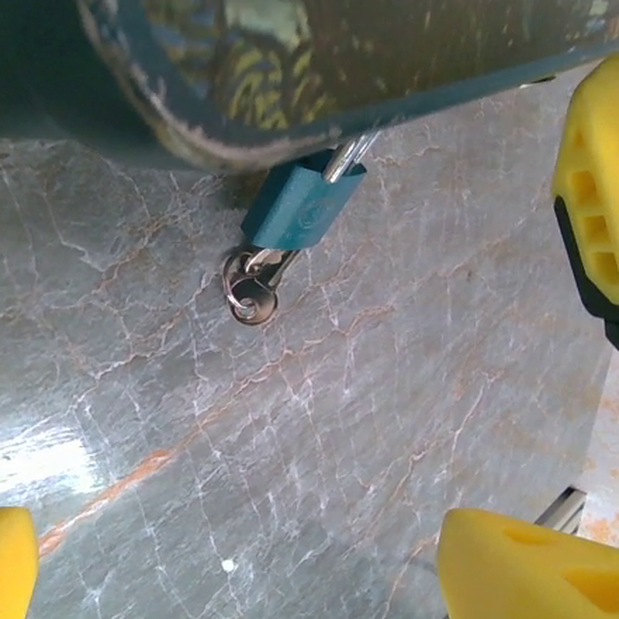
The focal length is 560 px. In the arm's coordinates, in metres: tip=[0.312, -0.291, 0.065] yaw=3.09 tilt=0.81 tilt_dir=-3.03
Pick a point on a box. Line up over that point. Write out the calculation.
Box: at (377, 47)
Spot straight below the gripper: (76, 428)
Gap right in the image ≈ -0.003 m
Gap up in the image ≈ 0.072 m
Image right, in the arm's axes = (cos(yaw), sin(yaw)) = (cos(3.09), sin(3.09)) = (-0.999, 0.052)
Image up, in the arm's axes = (-sin(yaw), cos(yaw)) = (-0.052, -0.999)
Move = gap right × image right + gap up × image up = -0.003 × (-0.999, 0.052) + 0.072 × (-0.052, -0.999) = (-0.001, -0.072) m
Target = tip + move = (0.312, -0.291) + (-0.001, -0.072) = (0.311, -0.363) m
Length of the move = √((-0.001)² + (-0.072)²) = 0.072 m
Lined up before moving (within 0.02 m)? 0.072 ≥ 0.02, so no
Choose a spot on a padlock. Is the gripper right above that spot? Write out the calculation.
Padlock: at (300, 204)
Spot straight below the gripper: (76, 428)
Gap right in the image ≈ 0.052 m
Gap up in the image ≈ 0.048 m
Image right, in the arm's axes = (cos(yaw), sin(yaw)) = (cos(3.09), sin(3.09)) = (-0.999, 0.052)
Image up, in the arm's axes = (-sin(yaw), cos(yaw)) = (-0.052, -0.999)
Move = gap right × image right + gap up × image up = 0.052 × (-0.999, 0.052) + 0.048 × (-0.052, -0.999) = (-0.054, -0.045) m
Target = tip + move = (0.312, -0.291) + (-0.054, -0.045) = (0.258, -0.336) m
Length of the move = √((-0.054)² + (-0.045)²) = 0.070 m
Lined up (within 0.02 m)? 0.070 ≥ 0.02, so no
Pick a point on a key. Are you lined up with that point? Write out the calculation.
Key: at (262, 267)
Spot straight below the gripper: (76, 428)
Gap right in the image ≈ 0.061 m
Gap up in the image ≈ 0.028 m
Image right, in the arm's axes = (cos(yaw), sin(yaw)) = (cos(3.09), sin(3.09)) = (-0.999, 0.052)
Image up, in the arm's axes = (-sin(yaw), cos(yaw)) = (-0.052, -0.999)
Move = gap right × image right + gap up × image up = 0.061 × (-0.999, 0.052) + 0.028 × (-0.052, -0.999) = (-0.062, -0.025) m
Target = tip + move = (0.312, -0.291) + (-0.062, -0.025) = (0.250, -0.316) m
Length of the move = √((-0.062)² + (-0.025)²) = 0.067 m
Lined up (within 0.02 m)? 0.067 ≥ 0.02, so no
